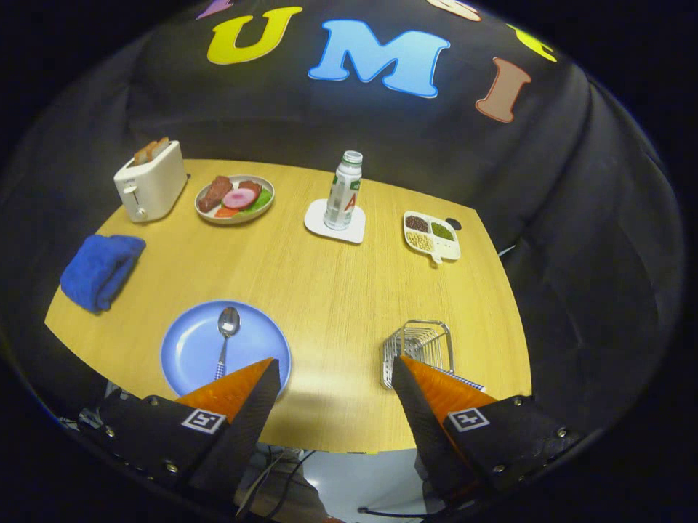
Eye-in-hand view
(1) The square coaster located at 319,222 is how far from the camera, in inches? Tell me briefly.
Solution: The camera is separated from the square coaster located at 319,222 by 21.4 inches.
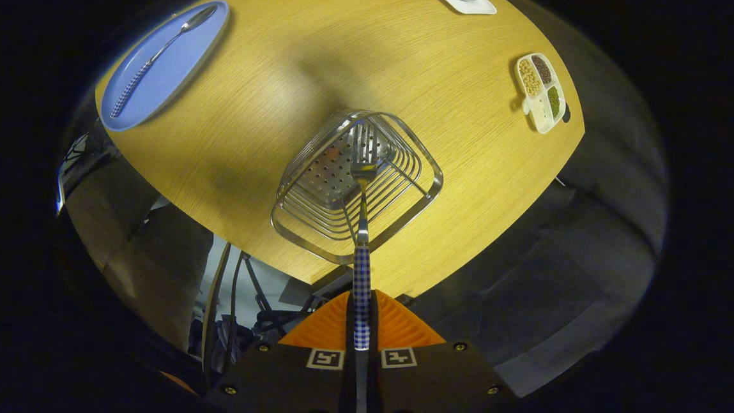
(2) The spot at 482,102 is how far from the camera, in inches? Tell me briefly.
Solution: The camera is separated from the spot at 482,102 by 8.2 inches.
